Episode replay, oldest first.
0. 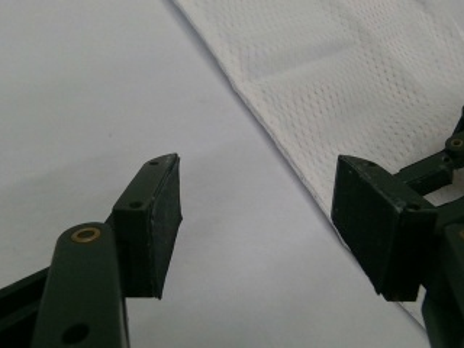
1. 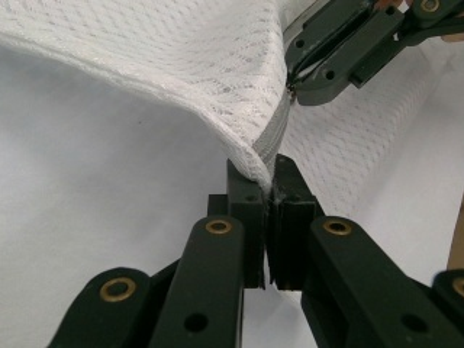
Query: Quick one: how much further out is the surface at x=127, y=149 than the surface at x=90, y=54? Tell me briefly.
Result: Just about 2.9 cm.
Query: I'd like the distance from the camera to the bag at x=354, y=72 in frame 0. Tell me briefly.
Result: Around 23.9 cm.
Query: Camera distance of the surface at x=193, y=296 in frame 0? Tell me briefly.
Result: About 13.8 cm from the camera.
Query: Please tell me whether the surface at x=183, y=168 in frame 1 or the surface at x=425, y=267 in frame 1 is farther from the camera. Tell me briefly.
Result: The surface at x=425, y=267 in frame 1 is further away.
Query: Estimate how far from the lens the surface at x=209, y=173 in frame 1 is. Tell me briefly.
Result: Estimated at 14.1 cm.
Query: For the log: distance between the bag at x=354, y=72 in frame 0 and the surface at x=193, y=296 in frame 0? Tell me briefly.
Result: I'd say 19.9 cm.
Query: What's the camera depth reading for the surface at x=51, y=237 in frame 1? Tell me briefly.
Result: Looks like 10.9 cm.
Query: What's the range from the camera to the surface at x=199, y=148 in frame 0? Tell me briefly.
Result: The depth is 17.2 cm.
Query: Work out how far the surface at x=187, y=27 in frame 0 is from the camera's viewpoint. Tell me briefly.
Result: 20.6 cm, roughly.
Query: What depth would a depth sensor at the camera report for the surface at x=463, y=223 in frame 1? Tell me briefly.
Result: Roughly 26.5 cm from the viewpoint.
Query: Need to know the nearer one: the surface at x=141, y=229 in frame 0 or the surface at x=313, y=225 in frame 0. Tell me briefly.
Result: I'd say the surface at x=141, y=229 in frame 0.
